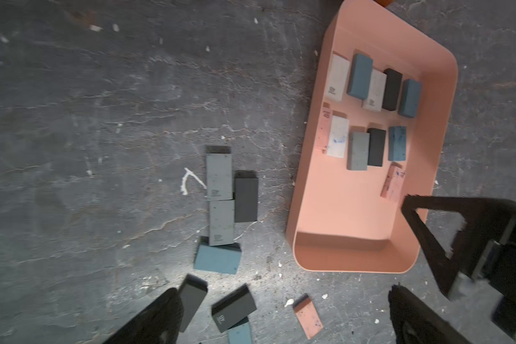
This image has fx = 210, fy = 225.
**Question:** Compute the real length of one of the loose erasers. Report lengths in m. Leave out the unit.
**Answer:** 0.052

**Question:** the depth at the loose erasers (m)? Leave out the unit.
**Answer:** 0.211

**Question:** gripper aperture needed for the loose erasers (m)? Leave out the unit.
**Answer:** 0.026

